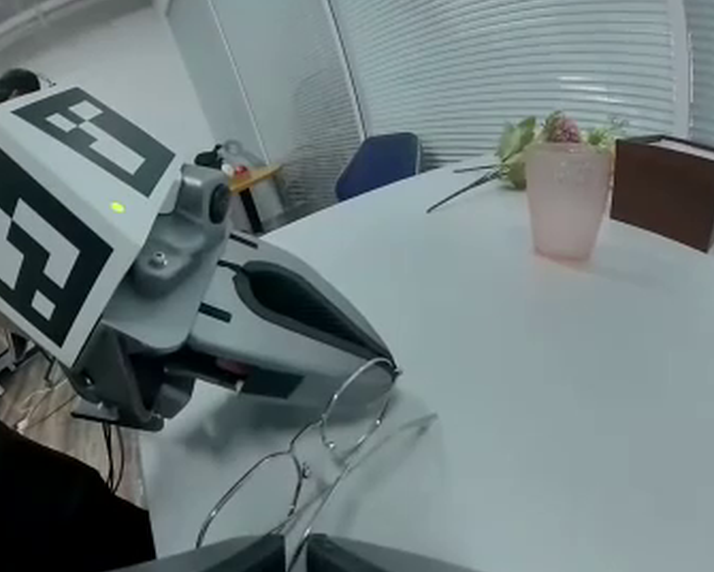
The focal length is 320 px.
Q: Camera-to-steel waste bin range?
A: Not in the image.
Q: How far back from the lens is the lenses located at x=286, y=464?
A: 6.4 inches.
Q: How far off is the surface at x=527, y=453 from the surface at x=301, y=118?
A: 74.9 inches.
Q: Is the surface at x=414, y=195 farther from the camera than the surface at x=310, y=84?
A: No.
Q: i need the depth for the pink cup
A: 11.0 inches.
